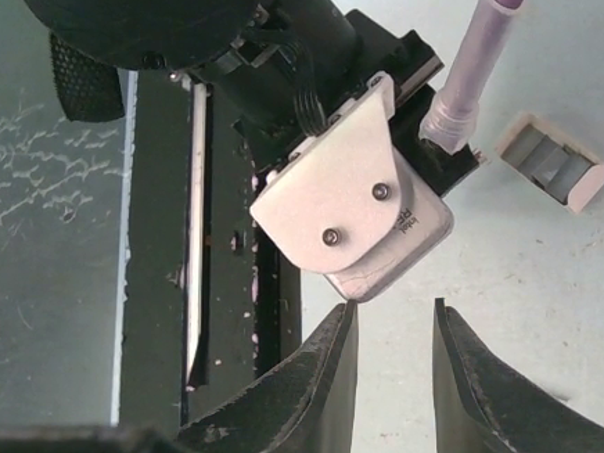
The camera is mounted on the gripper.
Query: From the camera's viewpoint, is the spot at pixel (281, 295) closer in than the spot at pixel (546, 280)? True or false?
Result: False.
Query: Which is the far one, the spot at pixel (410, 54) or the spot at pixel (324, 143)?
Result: spot at pixel (410, 54)
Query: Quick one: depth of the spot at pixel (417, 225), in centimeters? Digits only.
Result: 17.3
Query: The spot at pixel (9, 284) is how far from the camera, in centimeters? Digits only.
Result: 55.7
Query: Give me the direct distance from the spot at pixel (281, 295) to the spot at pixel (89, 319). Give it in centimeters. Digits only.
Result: 17.1
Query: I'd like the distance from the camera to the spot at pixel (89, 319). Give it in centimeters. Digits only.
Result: 49.6
